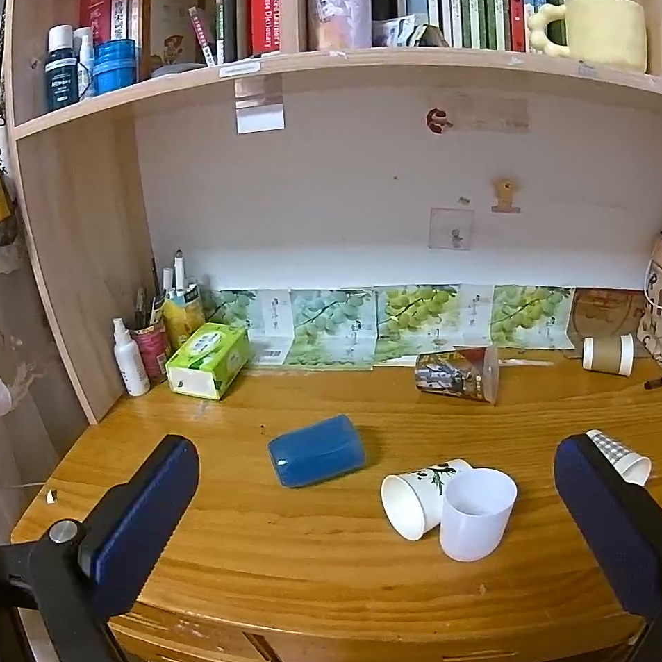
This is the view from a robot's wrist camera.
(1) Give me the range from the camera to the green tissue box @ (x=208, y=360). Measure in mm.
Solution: I'd say 600 mm.
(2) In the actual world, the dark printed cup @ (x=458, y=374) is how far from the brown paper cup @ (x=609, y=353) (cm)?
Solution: That's roughly 26.6 cm.
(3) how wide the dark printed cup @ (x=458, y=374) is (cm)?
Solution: Probably around 6.7 cm.
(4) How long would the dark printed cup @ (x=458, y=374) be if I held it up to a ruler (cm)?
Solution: 12.1 cm end to end.
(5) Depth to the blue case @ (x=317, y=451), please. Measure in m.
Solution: Roughly 0.452 m from the viewpoint.
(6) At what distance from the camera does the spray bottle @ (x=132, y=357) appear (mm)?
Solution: Depth: 598 mm.
